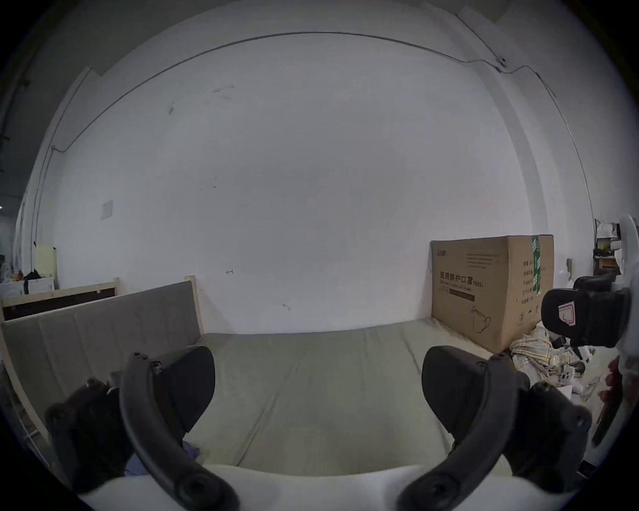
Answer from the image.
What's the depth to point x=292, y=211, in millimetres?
roughly 1078 millimetres
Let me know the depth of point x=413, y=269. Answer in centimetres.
roughly 108.8 centimetres
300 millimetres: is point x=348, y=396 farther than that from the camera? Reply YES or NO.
YES
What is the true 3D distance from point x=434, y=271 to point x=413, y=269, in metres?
roughly 0.161 metres
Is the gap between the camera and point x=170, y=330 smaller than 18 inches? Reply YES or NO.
NO
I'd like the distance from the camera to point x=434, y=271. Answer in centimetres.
roughly 108.8 centimetres
